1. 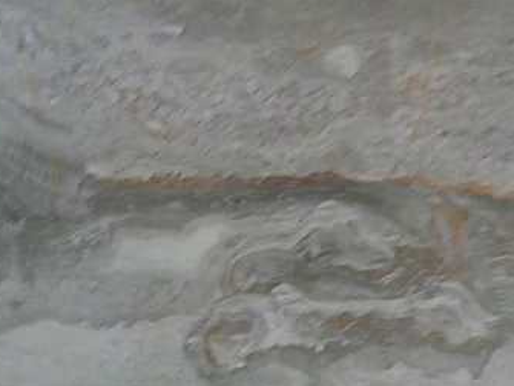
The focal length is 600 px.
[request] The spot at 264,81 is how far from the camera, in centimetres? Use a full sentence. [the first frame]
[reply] The distance between the camera and the spot at 264,81 comes out to 18.9 cm.
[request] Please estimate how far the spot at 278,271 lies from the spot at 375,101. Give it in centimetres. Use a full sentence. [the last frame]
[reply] In the real scene, the spot at 278,271 and the spot at 375,101 are separated by 6.3 cm, point to point.
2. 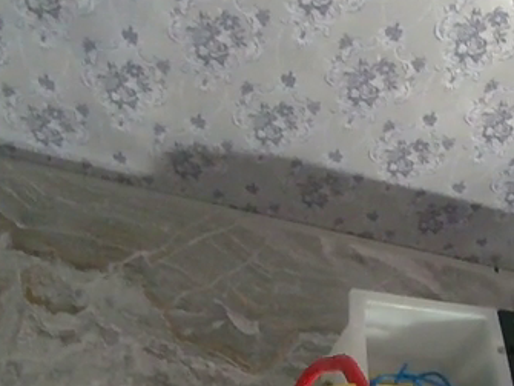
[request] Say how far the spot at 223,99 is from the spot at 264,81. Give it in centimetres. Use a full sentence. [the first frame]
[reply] The spot at 223,99 and the spot at 264,81 are 1.4 cm apart.
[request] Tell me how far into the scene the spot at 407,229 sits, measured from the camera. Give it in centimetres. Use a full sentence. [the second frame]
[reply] From the lens, the spot at 407,229 is about 57.2 cm away.
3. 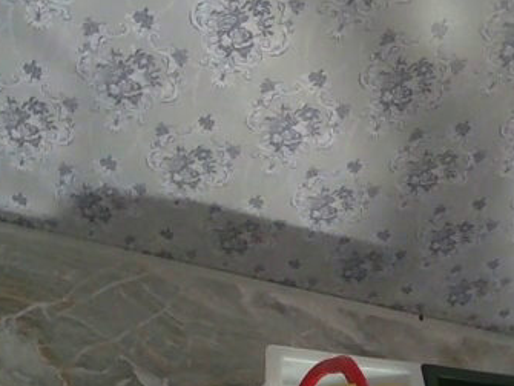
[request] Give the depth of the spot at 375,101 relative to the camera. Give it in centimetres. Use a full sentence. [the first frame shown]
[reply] The camera sees the spot at 375,101 at a depth of 18.8 cm.
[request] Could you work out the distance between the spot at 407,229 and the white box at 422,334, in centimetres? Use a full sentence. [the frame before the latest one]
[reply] Between the spot at 407,229 and the white box at 422,334, the distance is 14.0 cm.
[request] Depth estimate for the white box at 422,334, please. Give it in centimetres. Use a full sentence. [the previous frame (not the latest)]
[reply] The depth of the white box at 422,334 is 45.5 cm.
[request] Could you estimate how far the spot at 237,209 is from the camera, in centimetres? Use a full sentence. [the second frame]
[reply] Measured from the camera, the spot at 237,209 is 56.9 cm away.
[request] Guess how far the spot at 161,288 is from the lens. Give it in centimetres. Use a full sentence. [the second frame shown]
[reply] Along the camera's viewing axis, the spot at 161,288 is 48.9 cm out.
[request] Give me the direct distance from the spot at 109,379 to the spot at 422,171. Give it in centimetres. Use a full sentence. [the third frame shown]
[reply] Measured point to point, the spot at 109,379 and the spot at 422,171 are 27.8 cm apart.
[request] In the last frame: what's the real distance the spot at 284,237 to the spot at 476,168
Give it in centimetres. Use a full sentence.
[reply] The real-world distance between the spot at 284,237 and the spot at 476,168 is approximately 17.4 cm.
